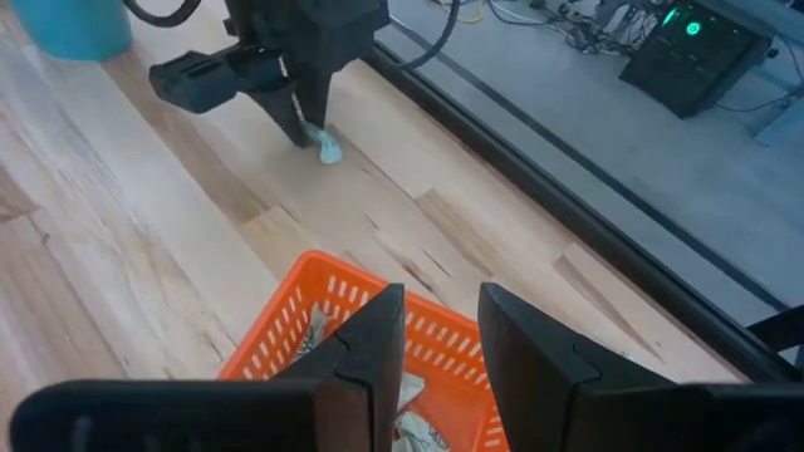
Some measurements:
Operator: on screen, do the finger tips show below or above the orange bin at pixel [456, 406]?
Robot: Above.
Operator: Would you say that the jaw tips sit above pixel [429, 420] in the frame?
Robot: Yes.
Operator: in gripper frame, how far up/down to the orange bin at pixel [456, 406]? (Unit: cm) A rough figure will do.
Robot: Down 13 centimetres.
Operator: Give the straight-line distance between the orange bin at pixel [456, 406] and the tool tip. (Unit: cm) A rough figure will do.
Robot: 17 centimetres.
